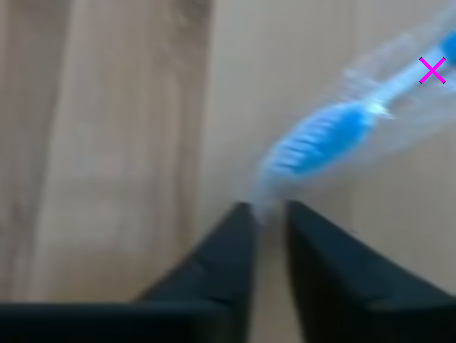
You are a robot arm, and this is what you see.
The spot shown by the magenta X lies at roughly 0.12 meters from the camera.
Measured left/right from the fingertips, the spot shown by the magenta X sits 0.05 meters right.
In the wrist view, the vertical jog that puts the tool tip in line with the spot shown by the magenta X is 0.03 meters up.
